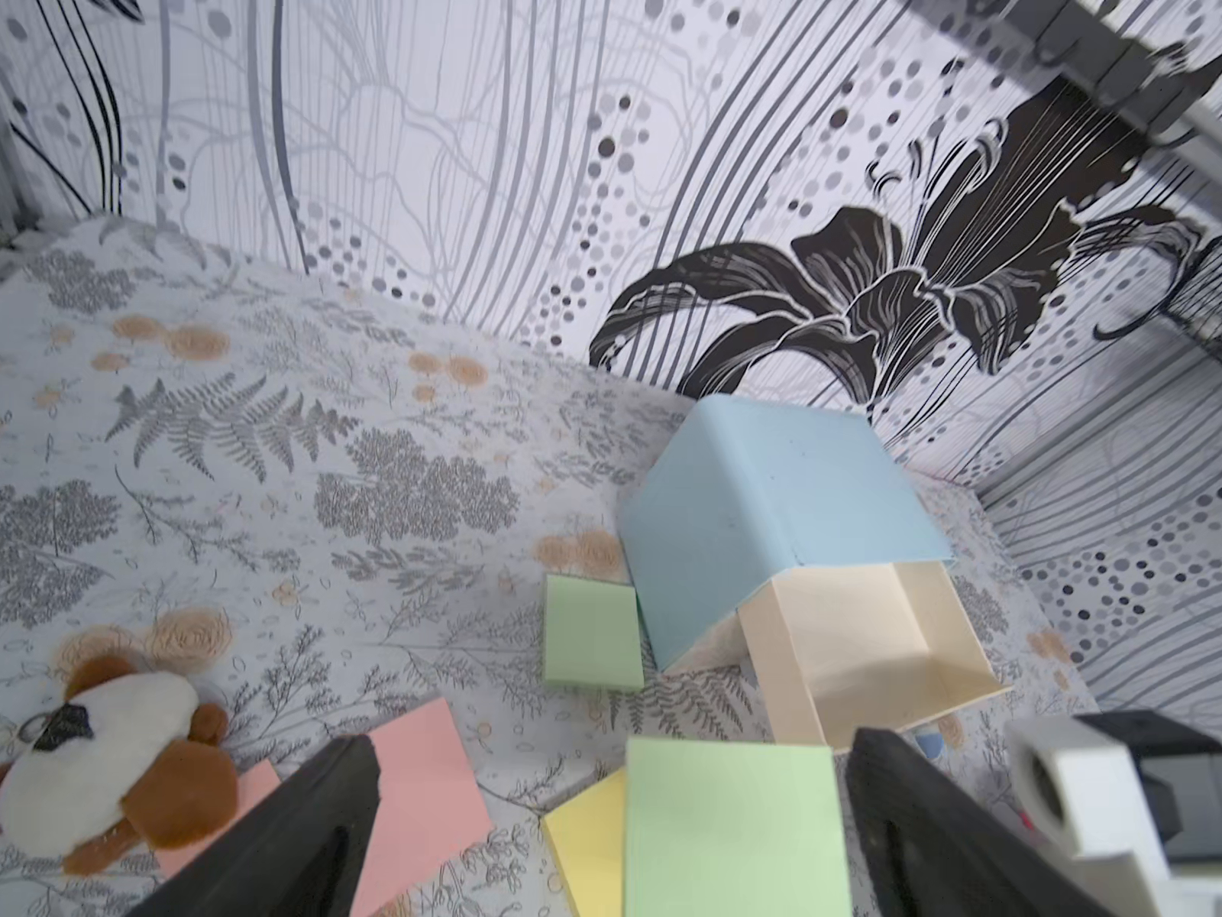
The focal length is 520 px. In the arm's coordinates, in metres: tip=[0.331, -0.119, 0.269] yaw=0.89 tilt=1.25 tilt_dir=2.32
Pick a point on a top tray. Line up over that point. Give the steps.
Top tray: pixel (869, 636)
Spot straight below the gripper: (412, 900)
Error right in the image ≈ 0.252 m
Error up in the image ≈ 0.129 m
Image right, in the arm's axes = (cos(yaw), sin(yaw)) = (cos(0.89), sin(0.89)) = (0.629, 0.777)
Image up, in the arm's axes = (-sin(yaw), cos(yaw)) = (-0.777, 0.629)
Move = error right × image right + error up × image up = 0.252 × (0.629, 0.777) + 0.129 × (-0.777, 0.629) = (0.058, 0.277) m
Target = tip + move = (0.331, -0.119) + (0.058, 0.277) = (0.389, 0.158) m
Distance to move = √(0.058² + 0.277²) = 0.283 m
Lined up before the move (within 0.02 m)? 0.283 ≥ 0.02, so no
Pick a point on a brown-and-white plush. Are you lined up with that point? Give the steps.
Brown-and-white plush: pixel (101, 761)
Spot straight below the gripper: (412, 900)
Error right in the image ≈ -0.152 m
Error up in the image ≈ 0.038 m
Image right, in the arm's axes = (cos(yaw), sin(yaw)) = (cos(0.89), sin(0.89)) = (0.629, 0.777)
Image up, in the arm's axes = (-sin(yaw), cos(yaw)) = (-0.777, 0.629)
Move = error right × image right + error up × image up = -0.152 × (0.629, 0.777) + 0.038 × (-0.777, 0.629) = (-0.125, -0.094) m
Target = tip + move = (0.331, -0.119) + (-0.125, -0.094) = (0.206, -0.213) m
Distance to move = √((-0.125)² + (-0.094)²) = 0.156 m
Lined up (within 0.02 m)? 0.156 ≥ 0.02, so no
